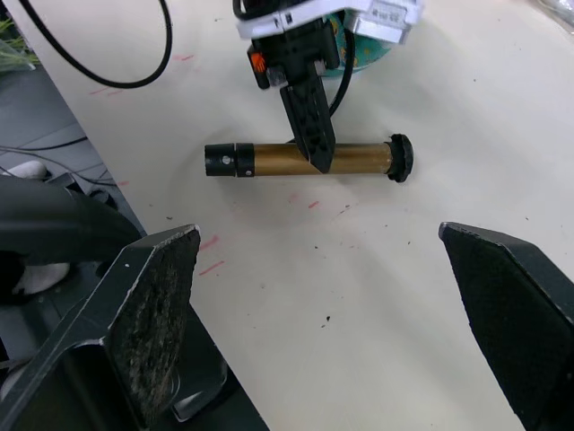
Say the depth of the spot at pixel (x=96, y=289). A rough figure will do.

It's 0.06 meters away.

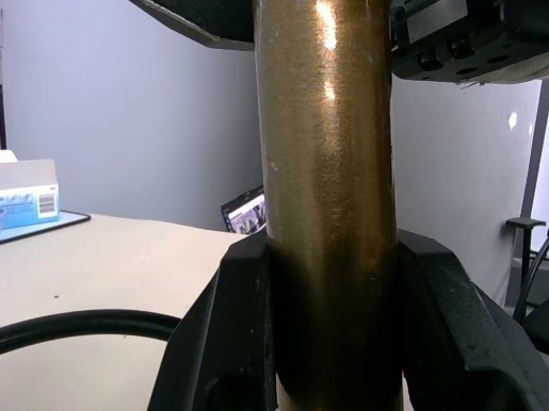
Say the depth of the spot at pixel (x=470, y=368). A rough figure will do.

It's 0.06 meters away.

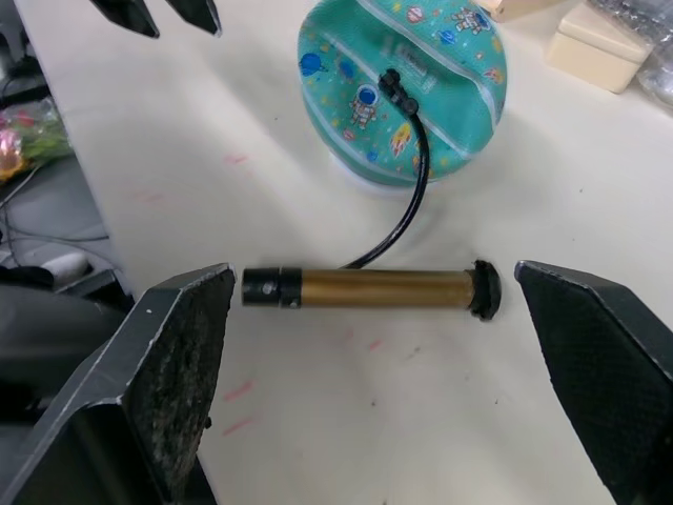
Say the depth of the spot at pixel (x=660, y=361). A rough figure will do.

It's 0.06 meters away.

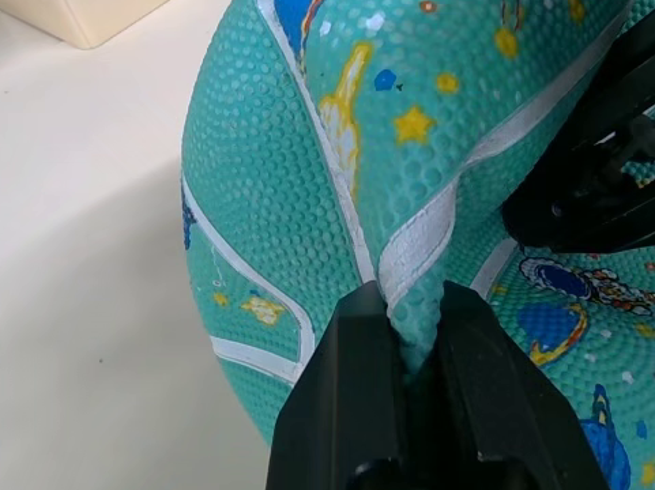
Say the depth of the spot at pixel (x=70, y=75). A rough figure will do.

It's 0.35 meters away.

